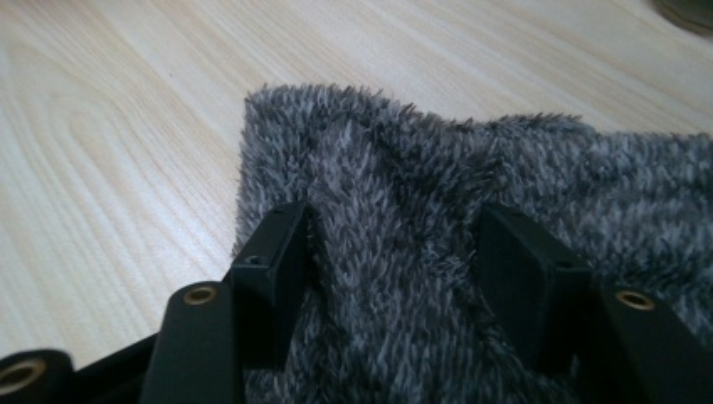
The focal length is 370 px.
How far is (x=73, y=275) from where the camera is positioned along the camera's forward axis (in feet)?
0.390

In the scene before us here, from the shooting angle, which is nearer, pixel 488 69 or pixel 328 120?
pixel 328 120

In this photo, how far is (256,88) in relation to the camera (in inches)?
5.43

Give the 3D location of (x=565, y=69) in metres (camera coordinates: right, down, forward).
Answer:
(0.075, -0.048, 0.130)

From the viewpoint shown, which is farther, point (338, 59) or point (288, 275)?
point (338, 59)

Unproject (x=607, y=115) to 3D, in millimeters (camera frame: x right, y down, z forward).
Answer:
(86, -30, 123)

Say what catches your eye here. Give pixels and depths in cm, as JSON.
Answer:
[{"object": "cloth", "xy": [505, 169], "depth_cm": 8.9}]

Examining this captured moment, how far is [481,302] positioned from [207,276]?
0.082 meters

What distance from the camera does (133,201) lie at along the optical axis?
12.6 centimetres

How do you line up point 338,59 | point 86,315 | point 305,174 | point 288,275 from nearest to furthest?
1. point 288,275
2. point 305,174
3. point 86,315
4. point 338,59

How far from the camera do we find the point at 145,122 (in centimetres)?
13.7

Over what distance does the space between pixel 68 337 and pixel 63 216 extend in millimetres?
42

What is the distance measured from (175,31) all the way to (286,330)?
0.457 feet

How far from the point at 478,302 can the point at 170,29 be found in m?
0.158

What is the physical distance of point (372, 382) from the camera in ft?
0.242

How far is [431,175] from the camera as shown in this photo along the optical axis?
0.087 m

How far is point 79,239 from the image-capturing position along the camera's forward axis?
0.402 ft

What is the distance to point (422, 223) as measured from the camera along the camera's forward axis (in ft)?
0.284
